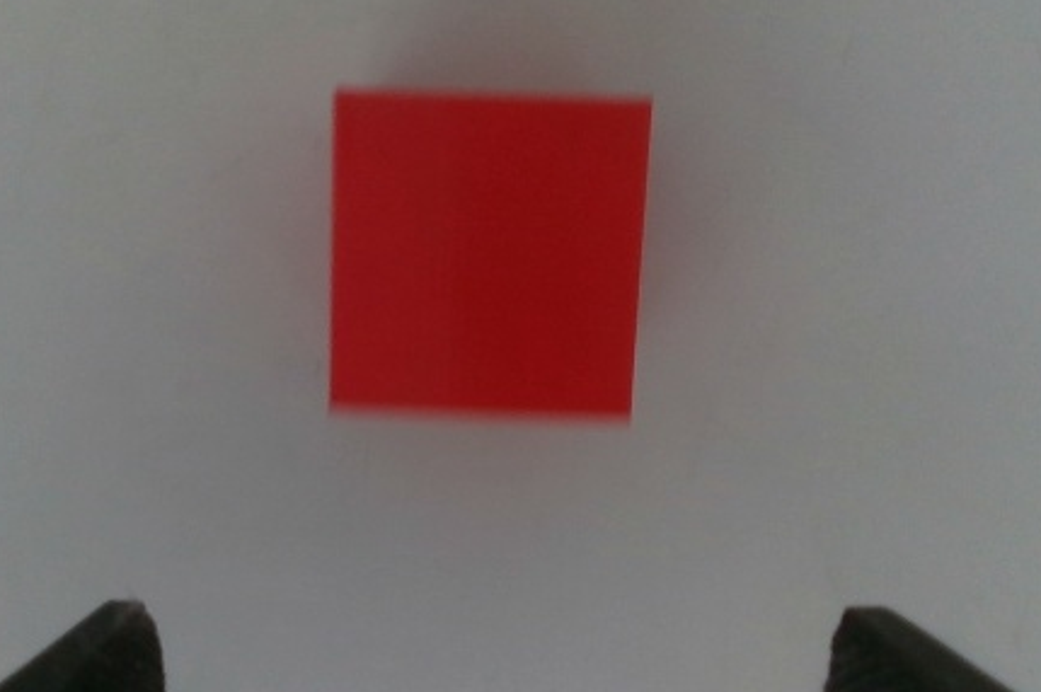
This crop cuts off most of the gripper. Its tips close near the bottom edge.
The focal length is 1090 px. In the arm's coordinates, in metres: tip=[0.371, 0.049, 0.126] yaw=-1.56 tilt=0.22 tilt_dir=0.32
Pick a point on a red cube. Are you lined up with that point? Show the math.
Red cube: at (492, 252)
Spot straight below the gripper: (503, 458)
Offset right in the image ≈ -0.002 m
Offset up in the image ≈ 0.044 m
Image right, in the arm's axes = (cos(yaw), sin(yaw)) = (cos(-1.56), sin(-1.56)) = (0.011, -1.000)
Image up, in the arm's axes = (-sin(yaw), cos(yaw)) = (1.000, 0.011)
Move = offset right · image right + offset up · image up = -0.002 · (0.011, -1.000) + 0.044 · (1.000, 0.011) = (0.044, 0.002) m
New position = tip + move = (0.371, 0.049) + (0.044, 0.002) = (0.415, 0.051) m
Length of the move = √(0.044² + 0.002²) = 0.044 m
Lined up (within 0.02 m)? 0.044 ≥ 0.02, so no
